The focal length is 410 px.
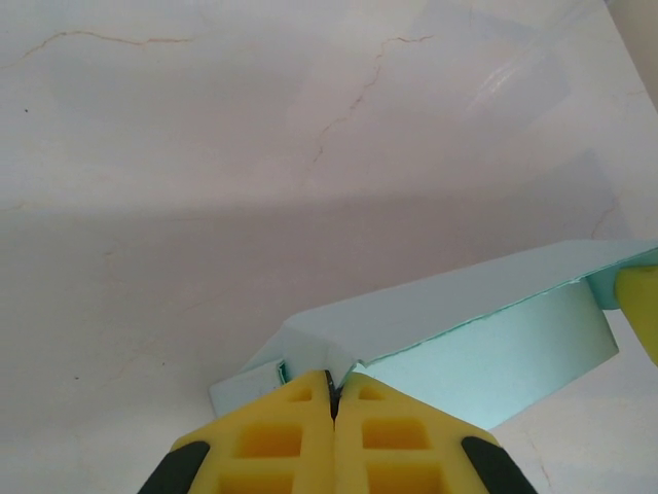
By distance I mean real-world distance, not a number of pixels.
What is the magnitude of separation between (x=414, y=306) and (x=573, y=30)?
0.601 meters

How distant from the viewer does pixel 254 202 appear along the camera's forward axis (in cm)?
23.5

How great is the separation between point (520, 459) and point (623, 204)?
31.8 cm

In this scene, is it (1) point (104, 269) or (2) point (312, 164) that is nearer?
(1) point (104, 269)

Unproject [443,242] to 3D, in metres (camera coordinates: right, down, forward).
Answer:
(0.082, -0.003, 0.291)

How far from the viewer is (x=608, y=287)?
0.178 m

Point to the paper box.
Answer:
(483, 345)

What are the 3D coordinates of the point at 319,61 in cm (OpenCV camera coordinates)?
(-0.8, -13.7, 29.9)

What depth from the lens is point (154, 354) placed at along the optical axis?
185 millimetres

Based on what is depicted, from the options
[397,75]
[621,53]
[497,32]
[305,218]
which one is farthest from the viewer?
[621,53]

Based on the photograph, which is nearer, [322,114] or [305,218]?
[305,218]

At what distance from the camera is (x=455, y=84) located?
0.367m

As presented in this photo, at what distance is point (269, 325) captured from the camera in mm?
214

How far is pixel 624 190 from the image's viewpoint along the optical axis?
1.449ft

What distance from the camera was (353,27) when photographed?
0.330 meters

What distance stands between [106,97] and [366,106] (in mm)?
175

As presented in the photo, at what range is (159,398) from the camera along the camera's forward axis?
0.180 metres

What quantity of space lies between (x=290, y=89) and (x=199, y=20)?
0.237 ft
